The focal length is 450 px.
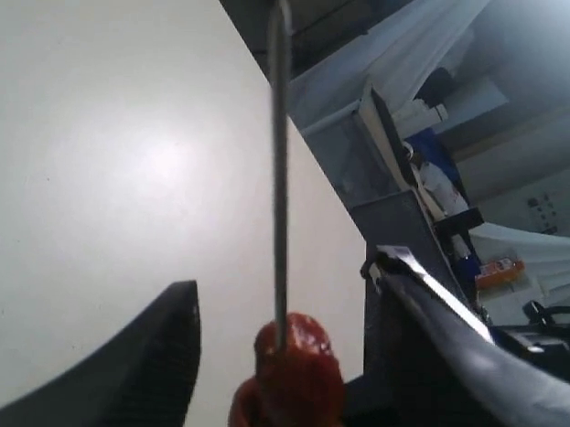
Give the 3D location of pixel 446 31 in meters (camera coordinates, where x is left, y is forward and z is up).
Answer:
(-0.732, 2.016, 0.823)

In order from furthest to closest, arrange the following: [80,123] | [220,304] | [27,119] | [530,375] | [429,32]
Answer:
1. [429,32]
2. [220,304]
3. [80,123]
4. [27,119]
5. [530,375]

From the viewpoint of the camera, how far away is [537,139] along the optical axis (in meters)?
3.61

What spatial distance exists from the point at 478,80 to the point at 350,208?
8.754 ft

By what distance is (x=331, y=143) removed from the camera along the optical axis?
199.5 cm

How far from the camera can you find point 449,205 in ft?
6.18

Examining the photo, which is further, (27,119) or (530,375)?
(27,119)

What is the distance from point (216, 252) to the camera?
440 mm

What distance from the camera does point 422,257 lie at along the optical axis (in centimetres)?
135.4

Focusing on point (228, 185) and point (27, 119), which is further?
point (228, 185)

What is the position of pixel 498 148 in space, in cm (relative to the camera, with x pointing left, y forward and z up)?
(-173.9, 368.8, 53.2)

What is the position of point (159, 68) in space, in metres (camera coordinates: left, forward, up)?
(0.137, 0.486, 0.159)

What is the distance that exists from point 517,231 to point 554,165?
1.75 meters

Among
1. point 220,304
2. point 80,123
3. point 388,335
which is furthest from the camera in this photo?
point 220,304

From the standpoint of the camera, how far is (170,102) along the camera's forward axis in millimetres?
476

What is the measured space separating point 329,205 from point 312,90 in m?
1.51

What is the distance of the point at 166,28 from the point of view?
1.760 feet

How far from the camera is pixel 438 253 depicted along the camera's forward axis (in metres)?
1.34

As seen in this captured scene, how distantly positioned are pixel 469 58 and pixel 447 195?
209.4 centimetres

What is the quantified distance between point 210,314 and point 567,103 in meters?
3.85

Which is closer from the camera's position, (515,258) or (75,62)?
(75,62)

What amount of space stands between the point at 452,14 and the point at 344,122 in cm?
68.3

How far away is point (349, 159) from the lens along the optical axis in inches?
76.46
